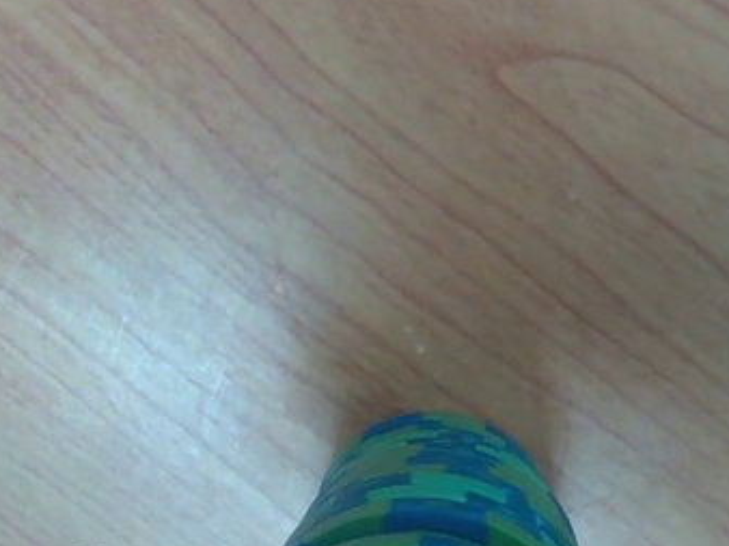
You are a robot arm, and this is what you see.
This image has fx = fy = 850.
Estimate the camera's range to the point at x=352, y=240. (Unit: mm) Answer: ~133 mm
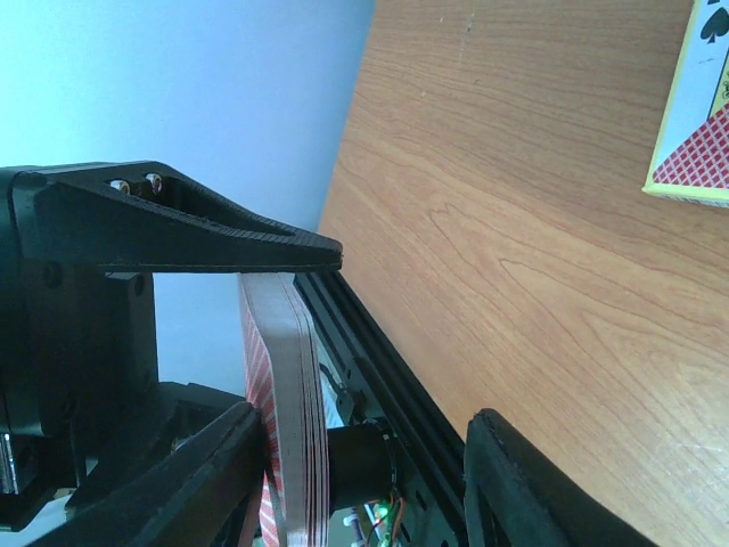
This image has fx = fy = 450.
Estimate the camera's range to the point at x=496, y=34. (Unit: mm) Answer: ~290 mm
